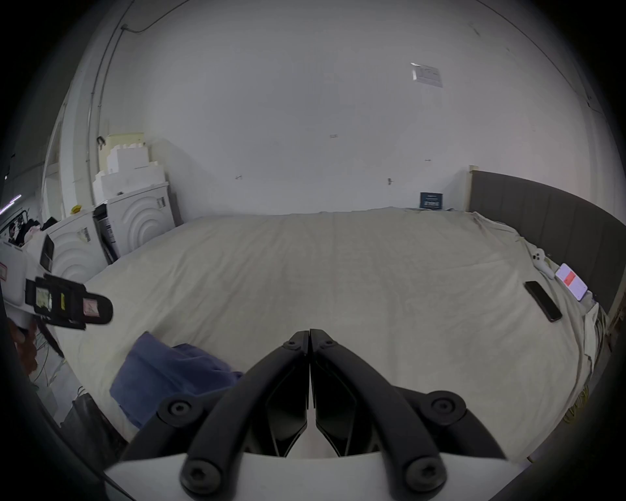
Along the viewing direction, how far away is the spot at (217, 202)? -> Approximately 1.191 m.
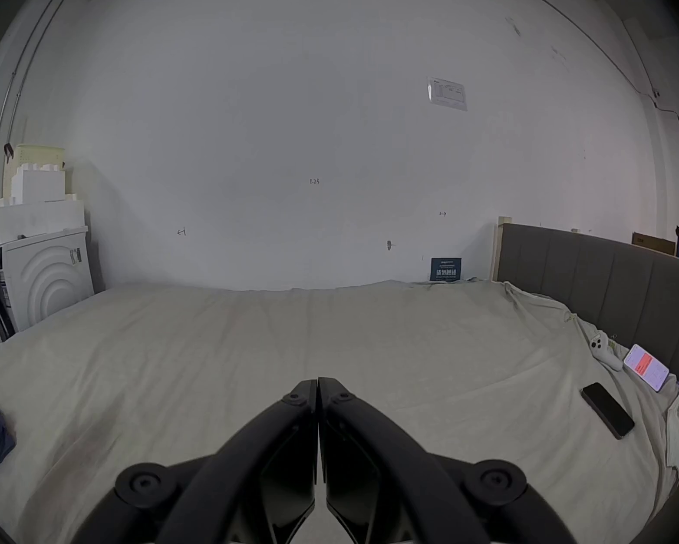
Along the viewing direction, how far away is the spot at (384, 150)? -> Approximately 1.008 m.
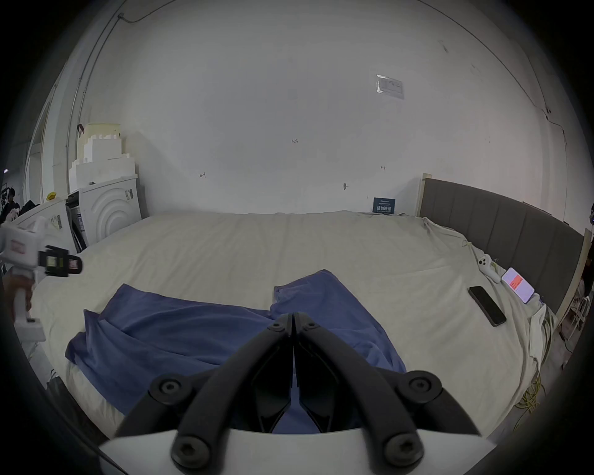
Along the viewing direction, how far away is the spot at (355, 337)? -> Approximately 0.277 m.
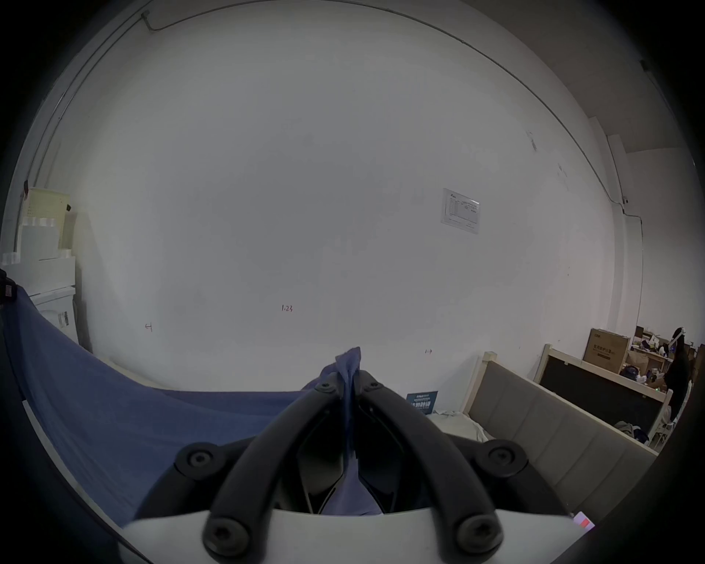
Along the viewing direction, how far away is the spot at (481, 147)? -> Approximately 0.821 m.
